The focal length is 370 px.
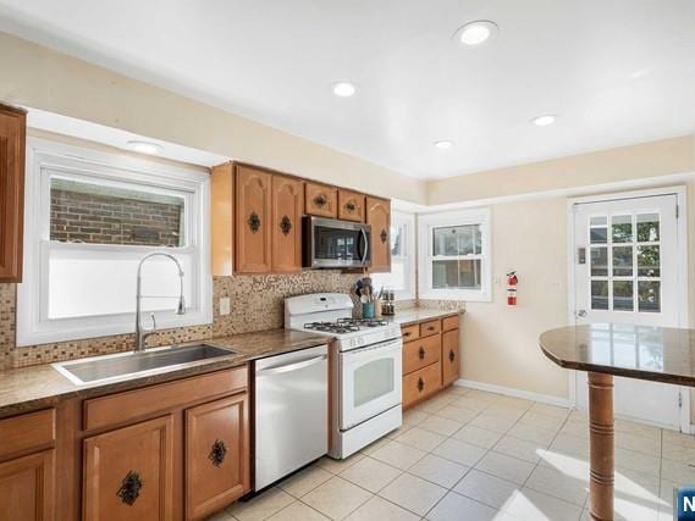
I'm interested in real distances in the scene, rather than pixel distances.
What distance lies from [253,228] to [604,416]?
2204 mm

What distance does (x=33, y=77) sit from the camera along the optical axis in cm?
178

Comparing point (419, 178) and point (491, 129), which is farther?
point (419, 178)

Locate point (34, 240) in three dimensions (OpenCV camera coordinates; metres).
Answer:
(-1.68, -0.11, 2.08)

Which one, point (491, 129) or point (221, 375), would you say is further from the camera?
point (491, 129)

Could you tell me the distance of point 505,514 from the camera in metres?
2.08

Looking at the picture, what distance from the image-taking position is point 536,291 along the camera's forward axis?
380cm

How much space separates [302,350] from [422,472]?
3.84 ft

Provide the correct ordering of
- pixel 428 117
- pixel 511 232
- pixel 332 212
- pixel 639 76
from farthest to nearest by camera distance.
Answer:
pixel 511 232 > pixel 332 212 > pixel 428 117 > pixel 639 76

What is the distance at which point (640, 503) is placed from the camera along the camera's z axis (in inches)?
83.6

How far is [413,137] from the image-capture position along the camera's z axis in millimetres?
2975

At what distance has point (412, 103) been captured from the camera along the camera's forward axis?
7.77 ft

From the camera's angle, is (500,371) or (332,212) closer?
(332,212)

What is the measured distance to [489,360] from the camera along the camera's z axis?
4.14 metres

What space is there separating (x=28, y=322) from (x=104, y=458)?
34.6 inches

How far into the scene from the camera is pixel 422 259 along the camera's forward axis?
4.75 meters

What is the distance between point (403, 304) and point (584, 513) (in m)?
2.76

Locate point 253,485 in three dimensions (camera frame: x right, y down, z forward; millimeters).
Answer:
(-555, 1335, 2240)

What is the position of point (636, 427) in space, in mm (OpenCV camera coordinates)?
(2501, 1443, 3133)

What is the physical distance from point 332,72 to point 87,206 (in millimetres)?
1671

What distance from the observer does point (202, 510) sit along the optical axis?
1996 mm

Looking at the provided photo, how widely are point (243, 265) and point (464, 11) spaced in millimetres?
1913

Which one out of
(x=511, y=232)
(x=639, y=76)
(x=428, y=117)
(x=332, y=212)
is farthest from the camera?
(x=511, y=232)
